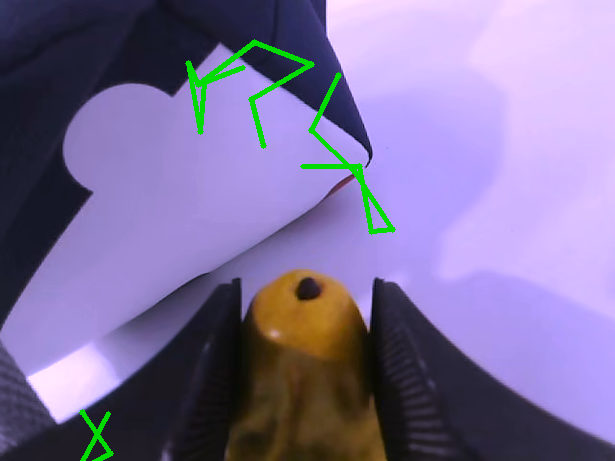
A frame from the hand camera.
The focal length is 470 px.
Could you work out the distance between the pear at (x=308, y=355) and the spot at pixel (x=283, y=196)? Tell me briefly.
About 12.5 cm apart.
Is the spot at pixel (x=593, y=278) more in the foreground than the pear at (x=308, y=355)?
No
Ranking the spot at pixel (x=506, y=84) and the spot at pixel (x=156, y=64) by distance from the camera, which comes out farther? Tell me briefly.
The spot at pixel (x=506, y=84) lies farther out.
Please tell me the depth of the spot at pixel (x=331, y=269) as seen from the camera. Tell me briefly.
About 22.4 cm from the camera.
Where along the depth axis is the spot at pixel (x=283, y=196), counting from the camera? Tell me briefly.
21.6 cm, roughly.
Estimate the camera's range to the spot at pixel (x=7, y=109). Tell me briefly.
The depth is 8.3 cm.
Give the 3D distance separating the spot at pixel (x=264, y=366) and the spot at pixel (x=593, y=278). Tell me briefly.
I get 14.2 cm.
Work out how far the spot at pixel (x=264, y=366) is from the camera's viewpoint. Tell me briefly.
The camera is 10.0 cm from the spot at pixel (x=264, y=366).
